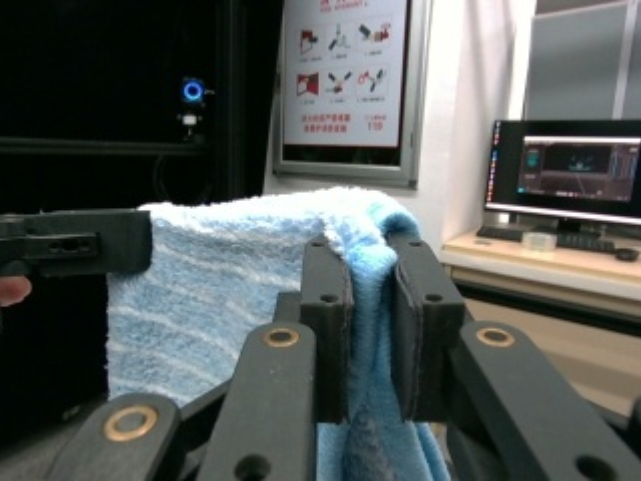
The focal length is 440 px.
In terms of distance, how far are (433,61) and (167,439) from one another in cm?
148.8

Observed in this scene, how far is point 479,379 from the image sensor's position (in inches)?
2.39

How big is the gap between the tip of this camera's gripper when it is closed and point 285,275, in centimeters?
2.9

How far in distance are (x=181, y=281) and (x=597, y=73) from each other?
1.965 metres

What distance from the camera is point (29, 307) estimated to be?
1.362 meters

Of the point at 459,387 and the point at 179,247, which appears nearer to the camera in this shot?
the point at 459,387

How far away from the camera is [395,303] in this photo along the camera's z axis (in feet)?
0.289

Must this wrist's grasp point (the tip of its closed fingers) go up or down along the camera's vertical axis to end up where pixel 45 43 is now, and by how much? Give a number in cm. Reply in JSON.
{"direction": "up", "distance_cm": 52.8}

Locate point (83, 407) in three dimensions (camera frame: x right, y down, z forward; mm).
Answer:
(-866, 611, 1590)

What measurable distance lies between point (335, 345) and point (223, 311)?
98 mm

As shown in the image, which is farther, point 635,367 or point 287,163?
point 287,163

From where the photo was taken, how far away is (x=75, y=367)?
1541 mm

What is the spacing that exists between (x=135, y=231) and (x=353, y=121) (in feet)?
4.757

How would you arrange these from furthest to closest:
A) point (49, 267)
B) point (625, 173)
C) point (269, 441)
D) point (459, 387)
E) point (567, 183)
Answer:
1. point (567, 183)
2. point (625, 173)
3. point (49, 267)
4. point (459, 387)
5. point (269, 441)

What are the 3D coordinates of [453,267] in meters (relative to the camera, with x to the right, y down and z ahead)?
(0.440, 0.089, 1.433)

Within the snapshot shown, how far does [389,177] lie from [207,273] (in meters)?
1.371

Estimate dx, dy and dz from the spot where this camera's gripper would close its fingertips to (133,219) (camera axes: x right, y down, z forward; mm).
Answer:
(-84, -15, 60)

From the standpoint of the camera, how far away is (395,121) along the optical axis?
145.5cm

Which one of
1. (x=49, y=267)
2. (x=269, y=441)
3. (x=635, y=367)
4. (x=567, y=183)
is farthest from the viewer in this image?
(x=567, y=183)

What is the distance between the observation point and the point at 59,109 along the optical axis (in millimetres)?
1200

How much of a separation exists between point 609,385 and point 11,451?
1.889m

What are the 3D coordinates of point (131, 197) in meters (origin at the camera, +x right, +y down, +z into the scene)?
(-0.624, -0.142, 1.441)

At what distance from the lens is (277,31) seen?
1441 mm

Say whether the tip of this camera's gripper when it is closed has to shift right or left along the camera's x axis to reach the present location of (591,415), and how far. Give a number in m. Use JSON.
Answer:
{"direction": "right", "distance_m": 0.022}

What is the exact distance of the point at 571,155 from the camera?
5.083ft

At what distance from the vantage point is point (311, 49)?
1610 mm
